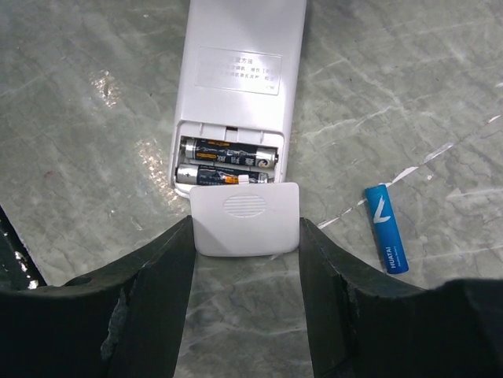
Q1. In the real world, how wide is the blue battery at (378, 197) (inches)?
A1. Approx. 0.4 inches

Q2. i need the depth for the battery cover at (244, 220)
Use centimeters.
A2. Approx. 14.1 centimeters

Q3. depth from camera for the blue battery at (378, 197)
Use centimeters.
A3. Approx. 14.6 centimeters

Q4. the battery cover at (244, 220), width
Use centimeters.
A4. Approx. 3.4 centimeters

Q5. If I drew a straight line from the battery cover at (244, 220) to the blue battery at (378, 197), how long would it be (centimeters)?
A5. Approx. 6.5 centimeters

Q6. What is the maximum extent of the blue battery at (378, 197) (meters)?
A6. Approx. 0.042 meters

